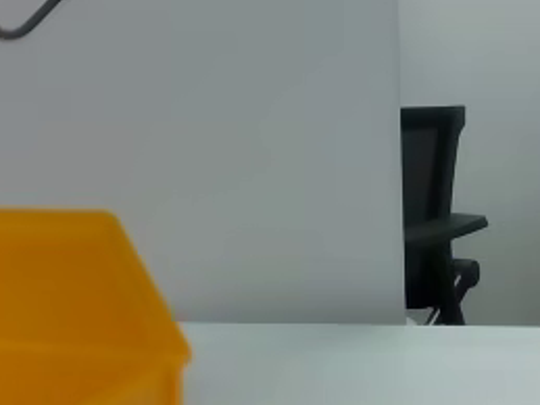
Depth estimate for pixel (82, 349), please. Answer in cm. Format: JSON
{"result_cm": 54.9}
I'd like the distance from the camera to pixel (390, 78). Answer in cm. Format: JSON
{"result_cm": 80.9}
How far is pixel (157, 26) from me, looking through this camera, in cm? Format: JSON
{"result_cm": 82.1}
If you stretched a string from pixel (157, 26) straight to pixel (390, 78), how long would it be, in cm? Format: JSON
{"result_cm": 15.3}
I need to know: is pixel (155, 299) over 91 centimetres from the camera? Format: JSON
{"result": false}
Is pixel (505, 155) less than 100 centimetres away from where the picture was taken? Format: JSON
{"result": false}
